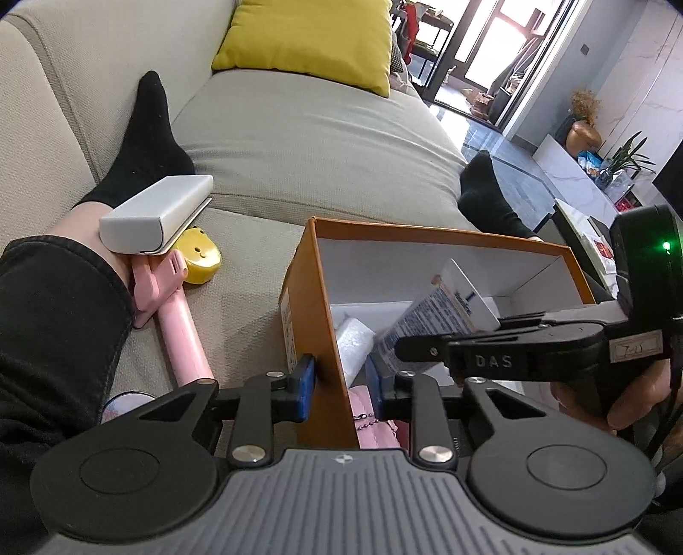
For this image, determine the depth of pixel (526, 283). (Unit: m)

0.326 m

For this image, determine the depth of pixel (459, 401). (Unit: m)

0.088 m

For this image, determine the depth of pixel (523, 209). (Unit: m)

1.542 m

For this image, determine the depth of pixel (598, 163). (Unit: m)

1.493 m

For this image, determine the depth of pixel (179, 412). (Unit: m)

0.077 m

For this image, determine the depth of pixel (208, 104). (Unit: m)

0.455 m

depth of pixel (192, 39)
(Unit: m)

0.409 m

